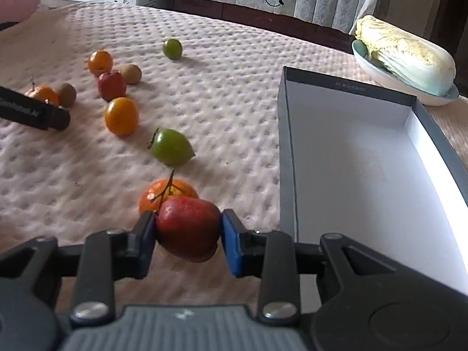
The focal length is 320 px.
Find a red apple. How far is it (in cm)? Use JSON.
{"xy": [189, 223], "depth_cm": 12.5}
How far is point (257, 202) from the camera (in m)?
0.231
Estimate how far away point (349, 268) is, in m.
0.068
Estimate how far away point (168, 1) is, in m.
2.082
